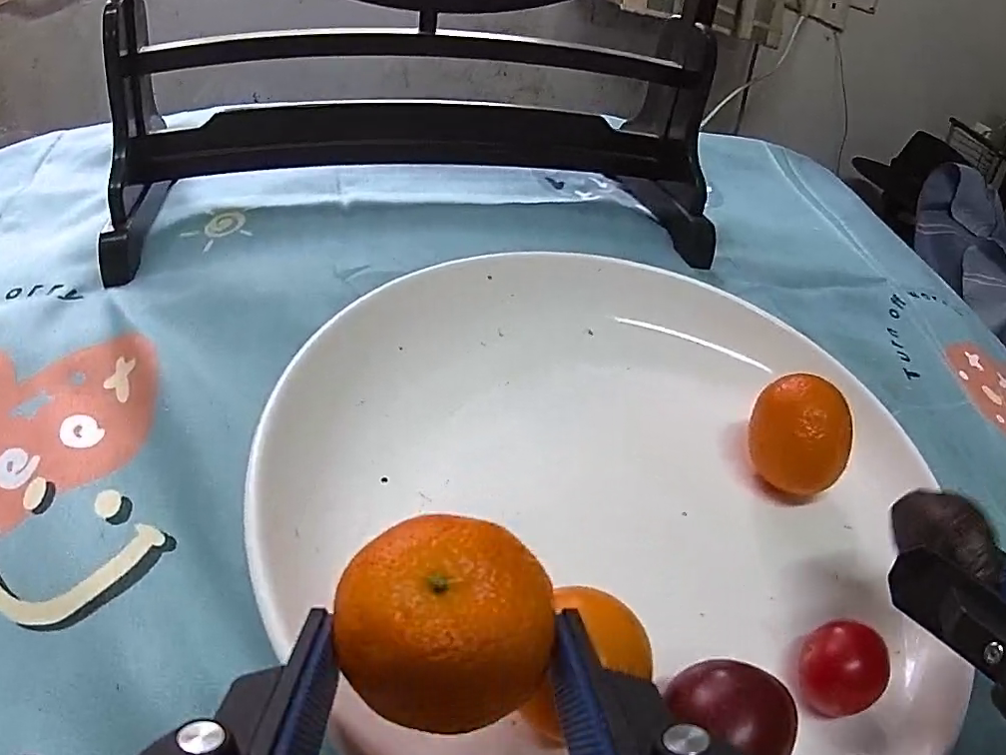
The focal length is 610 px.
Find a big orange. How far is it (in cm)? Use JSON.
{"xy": [443, 605], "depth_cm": 10.3}
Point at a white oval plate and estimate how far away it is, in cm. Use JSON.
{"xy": [571, 402], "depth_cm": 23.8}
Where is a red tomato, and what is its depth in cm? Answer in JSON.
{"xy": [842, 668], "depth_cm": 14.2}
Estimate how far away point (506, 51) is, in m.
0.293
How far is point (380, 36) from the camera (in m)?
0.277
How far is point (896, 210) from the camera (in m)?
0.840
